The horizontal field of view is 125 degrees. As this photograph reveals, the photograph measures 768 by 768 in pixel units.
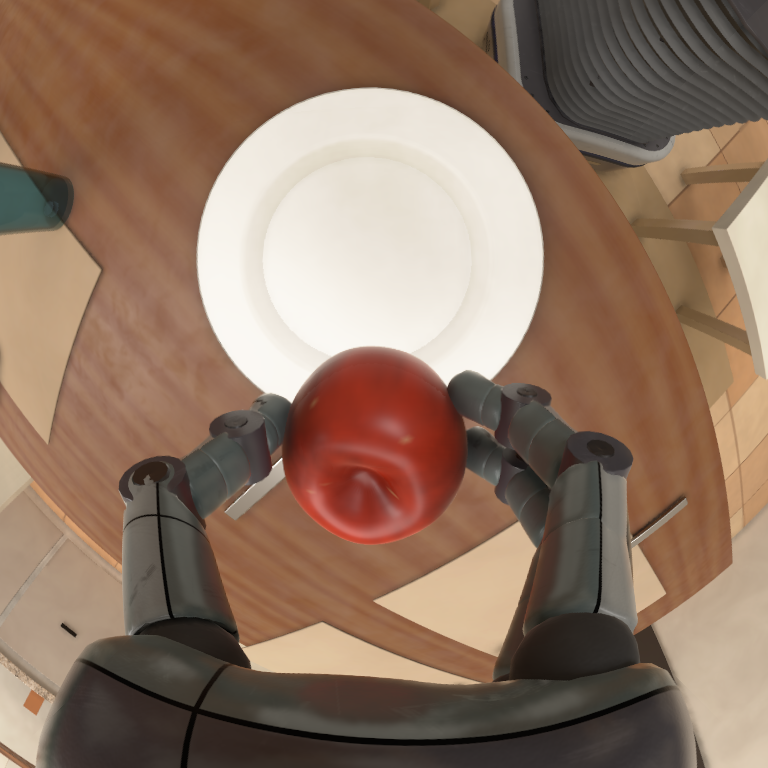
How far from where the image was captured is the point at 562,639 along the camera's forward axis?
3.2 centimetres

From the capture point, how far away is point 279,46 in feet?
0.589

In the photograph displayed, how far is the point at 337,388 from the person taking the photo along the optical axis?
10.1 cm

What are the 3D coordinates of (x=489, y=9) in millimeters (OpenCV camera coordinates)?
(314, -1116, 586)

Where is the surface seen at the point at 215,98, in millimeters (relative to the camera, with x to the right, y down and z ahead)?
(-137, -233, 197)

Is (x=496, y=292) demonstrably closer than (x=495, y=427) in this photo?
No

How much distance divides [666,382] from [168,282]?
482mm

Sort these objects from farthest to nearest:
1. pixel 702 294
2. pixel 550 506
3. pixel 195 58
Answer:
pixel 702 294 → pixel 195 58 → pixel 550 506

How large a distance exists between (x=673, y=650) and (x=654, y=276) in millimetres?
2686

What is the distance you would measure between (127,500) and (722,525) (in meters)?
0.732

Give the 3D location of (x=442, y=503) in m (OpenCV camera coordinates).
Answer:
(0.019, 0.038, 0.108)

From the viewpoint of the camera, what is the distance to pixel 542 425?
0.086 meters

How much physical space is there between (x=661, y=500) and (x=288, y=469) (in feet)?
1.521

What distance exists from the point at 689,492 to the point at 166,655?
54.4 centimetres

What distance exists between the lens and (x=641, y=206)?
2.626ft

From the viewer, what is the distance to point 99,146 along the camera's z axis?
20.5 cm

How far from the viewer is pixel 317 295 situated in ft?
0.848

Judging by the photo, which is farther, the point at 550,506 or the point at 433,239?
the point at 433,239

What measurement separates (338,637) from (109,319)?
1.805 ft

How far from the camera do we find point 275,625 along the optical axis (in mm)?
471

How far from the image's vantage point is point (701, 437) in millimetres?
299

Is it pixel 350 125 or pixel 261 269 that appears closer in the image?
pixel 350 125

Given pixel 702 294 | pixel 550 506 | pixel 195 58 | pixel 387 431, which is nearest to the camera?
pixel 550 506
